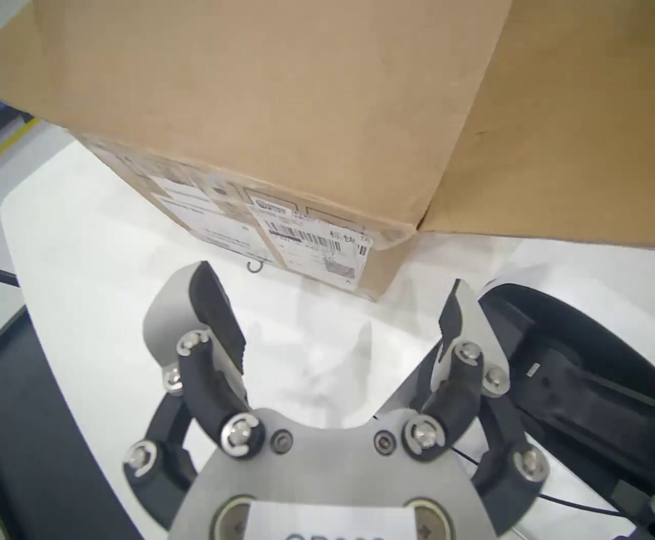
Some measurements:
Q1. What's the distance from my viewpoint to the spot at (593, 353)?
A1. 0.467 meters.

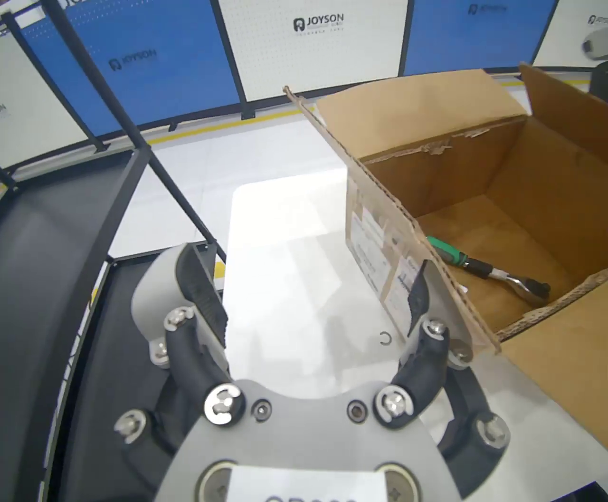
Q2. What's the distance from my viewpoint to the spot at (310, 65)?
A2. 1.908 meters.

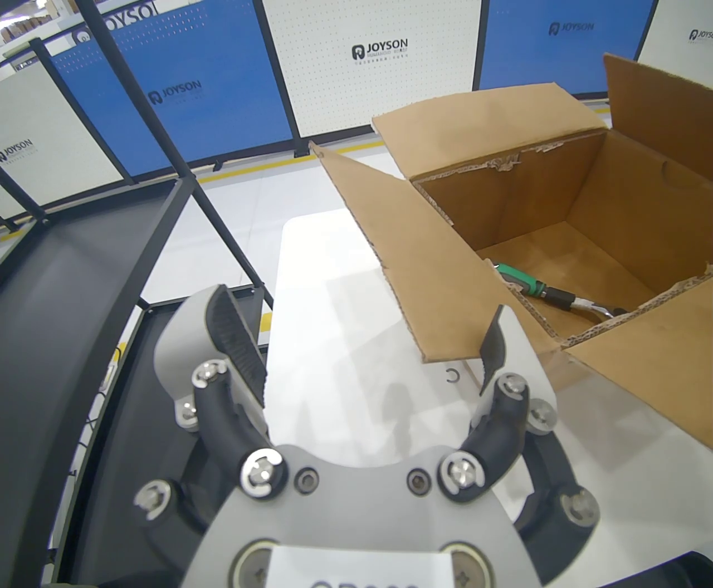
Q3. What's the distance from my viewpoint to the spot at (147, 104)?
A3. 0.424 meters.

